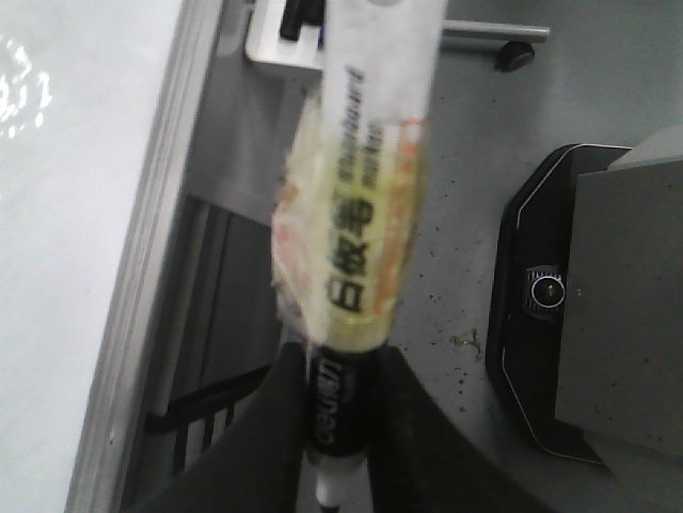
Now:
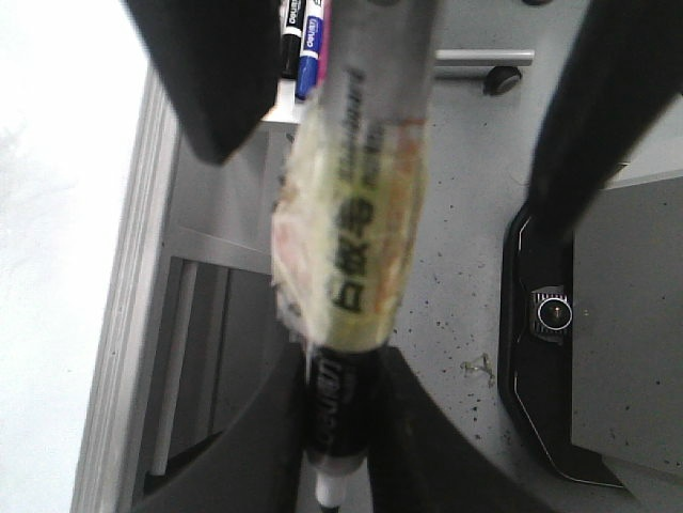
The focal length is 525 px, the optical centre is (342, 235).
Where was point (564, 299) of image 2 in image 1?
[557, 278]
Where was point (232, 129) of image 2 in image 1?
moved
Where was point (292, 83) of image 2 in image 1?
[316, 29]
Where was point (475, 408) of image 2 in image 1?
[461, 381]
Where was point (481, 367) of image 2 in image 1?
[470, 341]
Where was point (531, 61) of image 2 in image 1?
[546, 38]
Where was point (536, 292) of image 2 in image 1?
[530, 270]
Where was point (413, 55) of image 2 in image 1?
moved
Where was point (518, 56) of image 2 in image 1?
[533, 32]
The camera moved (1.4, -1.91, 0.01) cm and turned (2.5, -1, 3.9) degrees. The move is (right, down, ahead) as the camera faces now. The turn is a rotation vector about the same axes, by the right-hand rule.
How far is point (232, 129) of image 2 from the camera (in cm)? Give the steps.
Match in image 1: it moved, so can't triangulate
Depth by eye ≈ 7.1 cm
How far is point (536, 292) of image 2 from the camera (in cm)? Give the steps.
Match in image 1: (530, 270)
Lens distortion: small
With the camera's turn undone = (530, 270) rotated by (-2.5, 1, -3.9) degrees = (544, 280)
Parallax in y = 280 - 292 = -12 px
Pixels from centre = 280 - 235 = 45 px
Depth = (focal length × move down - pixels from centre × move ahead) / parallax = (525 × (-1.91) - 45 × 0.01) / (-12) = (-1002.75 - 0.45) / (-12) = -1003.2 / (-12) = 83.6 cm
